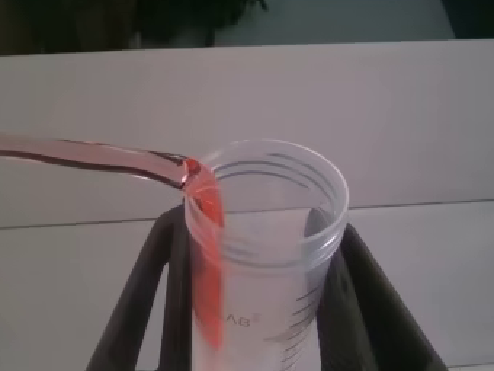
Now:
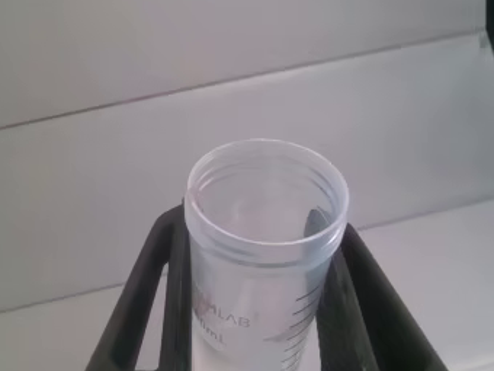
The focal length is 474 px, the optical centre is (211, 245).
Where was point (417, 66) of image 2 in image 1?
[454, 220]
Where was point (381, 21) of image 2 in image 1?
[422, 176]
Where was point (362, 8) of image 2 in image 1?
[405, 163]
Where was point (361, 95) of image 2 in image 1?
[399, 240]
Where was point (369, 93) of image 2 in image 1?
[407, 239]
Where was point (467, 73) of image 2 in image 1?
out of view
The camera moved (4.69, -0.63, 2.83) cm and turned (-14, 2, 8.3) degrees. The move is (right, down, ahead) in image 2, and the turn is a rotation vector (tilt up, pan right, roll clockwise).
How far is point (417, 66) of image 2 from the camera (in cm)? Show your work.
Match in image 1: (454, 220)
Lens distortion: small
With the camera's turn undone = (454, 220) rotated by (14, -2, -8.3) degrees = (431, 66)
Disparity in x = 431 - 417 = 14 px
Pixels from centre = 431 - 211 = 220 px
Depth = (focal length · move right - pixels from centre · move ahead) / disparity = (474 · 4.69 - 220 · 2.83) / 14 = (2223.06 - 622.6) / 14 = 1600.46 / 14 = 114.3 cm
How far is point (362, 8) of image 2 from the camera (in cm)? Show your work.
Match in image 1: (405, 163)
Lens distortion: small
With the camera's turn undone = (405, 163) rotated by (14, -2, -8.3) degrees = (378, 9)
Disparity in x = 378 - 362 = 16 px
Pixels from centre = 378 - 211 = 167 px
Depth = (focal length · move right - pixels from centre · move ahead) / disparity = (474 · 4.69 - 167 · 2.83) / 16 = (2223.06 - 472.61) / 16 = 1750.45 / 16 = 109.4 cm
